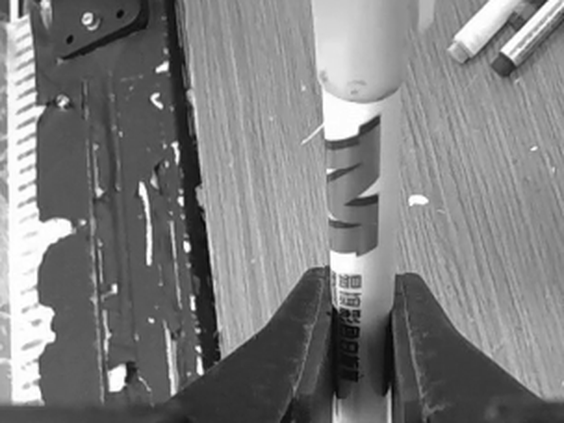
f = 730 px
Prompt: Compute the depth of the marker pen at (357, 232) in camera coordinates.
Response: It's 10.3 centimeters away.

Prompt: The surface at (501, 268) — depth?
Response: The depth is 30.3 centimeters.

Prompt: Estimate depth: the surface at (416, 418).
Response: About 7.7 centimeters.

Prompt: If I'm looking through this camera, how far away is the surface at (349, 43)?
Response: About 8.3 centimeters from the camera.

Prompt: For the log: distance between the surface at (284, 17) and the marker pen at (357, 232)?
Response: roughly 31.8 centimeters

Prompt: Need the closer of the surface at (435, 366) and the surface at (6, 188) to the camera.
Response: That would be the surface at (435, 366).

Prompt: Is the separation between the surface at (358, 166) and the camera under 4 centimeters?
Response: Nope.

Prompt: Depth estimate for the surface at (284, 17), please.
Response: 40.2 centimeters.

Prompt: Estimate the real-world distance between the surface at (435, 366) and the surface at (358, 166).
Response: The distance is about 2.8 centimeters.

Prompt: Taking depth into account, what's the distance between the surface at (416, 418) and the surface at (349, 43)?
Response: Best guess: 4.2 centimeters.

